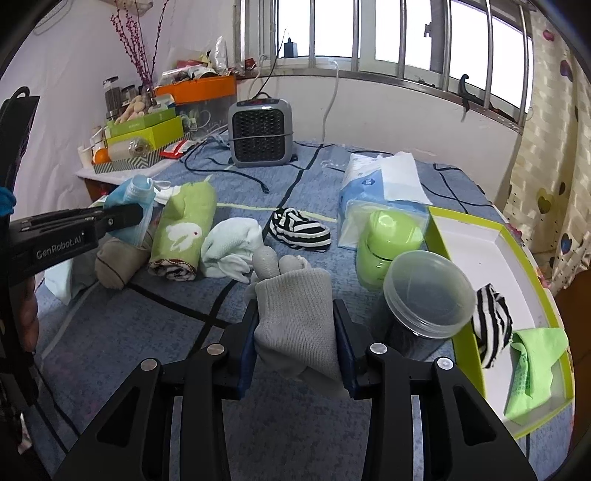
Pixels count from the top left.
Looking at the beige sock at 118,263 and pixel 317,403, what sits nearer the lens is pixel 317,403.
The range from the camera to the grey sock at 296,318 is 95 mm.
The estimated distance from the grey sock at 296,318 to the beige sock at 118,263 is 192 mm.
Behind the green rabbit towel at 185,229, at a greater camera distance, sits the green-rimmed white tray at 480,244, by 48 mm.
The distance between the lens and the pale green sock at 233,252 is 183 mm.
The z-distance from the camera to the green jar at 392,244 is 164 mm.
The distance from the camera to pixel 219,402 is 58 mm.
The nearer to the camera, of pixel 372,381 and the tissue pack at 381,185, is pixel 372,381.
